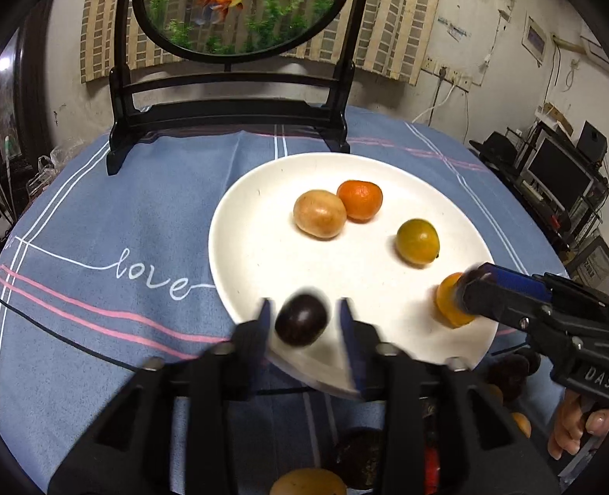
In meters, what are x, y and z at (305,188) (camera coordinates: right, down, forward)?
(0.001, -0.062, 0.248)

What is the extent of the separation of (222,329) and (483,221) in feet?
1.153

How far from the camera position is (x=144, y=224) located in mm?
176

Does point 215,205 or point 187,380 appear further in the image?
point 215,205

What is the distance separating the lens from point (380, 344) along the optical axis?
81mm

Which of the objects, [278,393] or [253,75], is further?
[253,75]

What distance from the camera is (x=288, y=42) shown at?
9.30 inches

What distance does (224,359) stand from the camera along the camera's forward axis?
0.073 metres

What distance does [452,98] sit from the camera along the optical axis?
0.851 meters

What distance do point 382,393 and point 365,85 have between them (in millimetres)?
1090

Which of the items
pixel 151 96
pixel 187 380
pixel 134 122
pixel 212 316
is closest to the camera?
pixel 187 380

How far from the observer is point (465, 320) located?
145mm

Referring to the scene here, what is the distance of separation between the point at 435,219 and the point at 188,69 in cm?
102.2

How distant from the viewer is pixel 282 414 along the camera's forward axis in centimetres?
11.5

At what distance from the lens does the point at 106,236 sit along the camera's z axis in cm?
16.7

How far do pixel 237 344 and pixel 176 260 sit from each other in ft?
0.379

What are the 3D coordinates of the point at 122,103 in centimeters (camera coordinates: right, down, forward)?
(-27.1, -21.2, 22.7)

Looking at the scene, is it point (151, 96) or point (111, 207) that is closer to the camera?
point (111, 207)

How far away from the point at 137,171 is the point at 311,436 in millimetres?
328

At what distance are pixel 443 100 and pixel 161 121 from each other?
120.2 cm

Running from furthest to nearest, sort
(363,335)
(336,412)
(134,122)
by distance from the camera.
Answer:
(134,122) → (336,412) → (363,335)

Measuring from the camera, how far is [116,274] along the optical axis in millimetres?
139

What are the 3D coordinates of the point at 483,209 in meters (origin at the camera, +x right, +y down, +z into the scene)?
(0.284, -0.058, 0.296)
